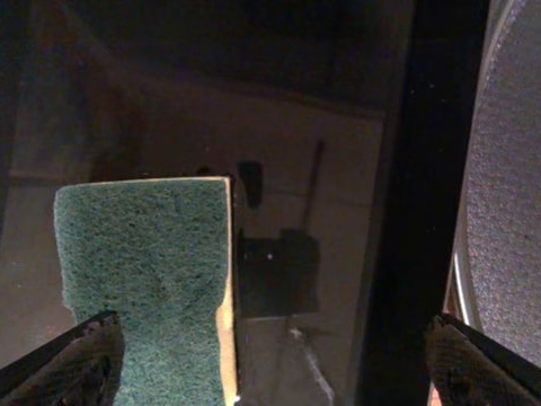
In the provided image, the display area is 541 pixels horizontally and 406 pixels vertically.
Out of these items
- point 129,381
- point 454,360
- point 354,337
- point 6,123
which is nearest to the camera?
point 454,360

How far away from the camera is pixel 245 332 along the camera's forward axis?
16.0 centimetres

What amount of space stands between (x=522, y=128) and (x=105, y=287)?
0.191m

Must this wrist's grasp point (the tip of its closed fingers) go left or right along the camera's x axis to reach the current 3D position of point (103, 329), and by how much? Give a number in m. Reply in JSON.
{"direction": "left", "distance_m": 0.040}

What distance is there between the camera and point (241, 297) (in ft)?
0.522

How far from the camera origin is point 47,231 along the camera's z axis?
148mm

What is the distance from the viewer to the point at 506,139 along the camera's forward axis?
17.1 centimetres

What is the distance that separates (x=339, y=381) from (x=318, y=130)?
0.114 m

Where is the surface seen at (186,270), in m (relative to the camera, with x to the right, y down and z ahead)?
(-0.026, 0.021, 0.115)

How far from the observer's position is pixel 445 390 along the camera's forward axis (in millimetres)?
87

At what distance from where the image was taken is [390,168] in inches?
6.45

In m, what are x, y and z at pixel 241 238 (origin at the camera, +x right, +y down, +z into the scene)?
(-0.012, 0.015, 0.158)

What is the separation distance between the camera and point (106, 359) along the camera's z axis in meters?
0.087

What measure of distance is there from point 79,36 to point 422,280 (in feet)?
0.553

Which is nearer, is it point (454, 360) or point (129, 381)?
point (454, 360)

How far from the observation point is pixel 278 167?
0.521ft

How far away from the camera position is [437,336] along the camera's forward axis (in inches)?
3.58

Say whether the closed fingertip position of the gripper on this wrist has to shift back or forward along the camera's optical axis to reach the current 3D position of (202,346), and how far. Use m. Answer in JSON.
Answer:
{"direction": "forward", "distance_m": 0.020}

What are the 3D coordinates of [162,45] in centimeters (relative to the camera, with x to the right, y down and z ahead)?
(-4.4, -6.5, 15.1)

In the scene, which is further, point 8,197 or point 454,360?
point 8,197

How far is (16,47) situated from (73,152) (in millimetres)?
46

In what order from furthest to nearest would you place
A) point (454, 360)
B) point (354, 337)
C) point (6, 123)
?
1. point (354, 337)
2. point (6, 123)
3. point (454, 360)

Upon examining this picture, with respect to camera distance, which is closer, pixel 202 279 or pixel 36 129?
pixel 202 279

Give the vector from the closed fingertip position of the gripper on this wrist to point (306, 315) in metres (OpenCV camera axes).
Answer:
(0.015, 0.016, 0.068)

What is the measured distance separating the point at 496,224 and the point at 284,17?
0.136 meters

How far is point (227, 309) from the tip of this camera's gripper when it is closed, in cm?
2.5

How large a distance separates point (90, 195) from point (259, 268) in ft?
0.247
